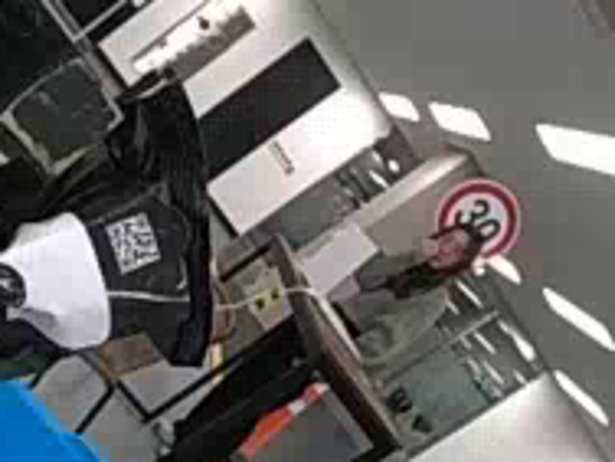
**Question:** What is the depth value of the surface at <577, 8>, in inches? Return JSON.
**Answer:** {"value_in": 138.6}

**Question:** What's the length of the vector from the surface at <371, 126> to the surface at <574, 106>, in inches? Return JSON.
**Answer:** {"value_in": 119.3}

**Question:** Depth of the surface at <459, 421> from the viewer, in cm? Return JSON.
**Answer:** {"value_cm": 696.5}

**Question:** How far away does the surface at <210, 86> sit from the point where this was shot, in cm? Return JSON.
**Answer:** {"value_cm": 664.5}

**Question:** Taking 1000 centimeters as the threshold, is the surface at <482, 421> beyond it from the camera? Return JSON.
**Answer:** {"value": false}

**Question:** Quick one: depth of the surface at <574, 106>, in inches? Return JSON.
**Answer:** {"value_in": 159.6}

